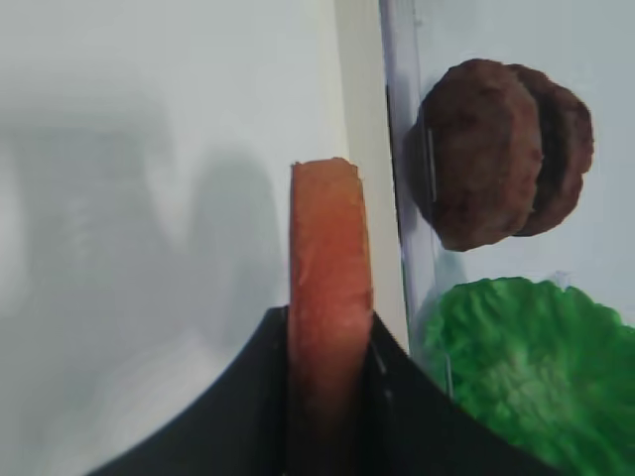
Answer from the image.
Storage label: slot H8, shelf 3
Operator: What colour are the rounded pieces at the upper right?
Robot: The rounded pieces at the upper right are brown.
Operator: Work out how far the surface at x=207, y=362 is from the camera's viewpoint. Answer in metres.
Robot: around 0.218 metres
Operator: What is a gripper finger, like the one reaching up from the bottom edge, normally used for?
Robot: Gripping and holding objects
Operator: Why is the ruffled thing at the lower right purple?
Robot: It isn't purple; it's green.
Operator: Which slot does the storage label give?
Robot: The label gives slot H8.
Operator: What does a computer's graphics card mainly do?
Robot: Renders images for display
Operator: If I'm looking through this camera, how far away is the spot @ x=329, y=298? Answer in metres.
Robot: around 0.089 metres
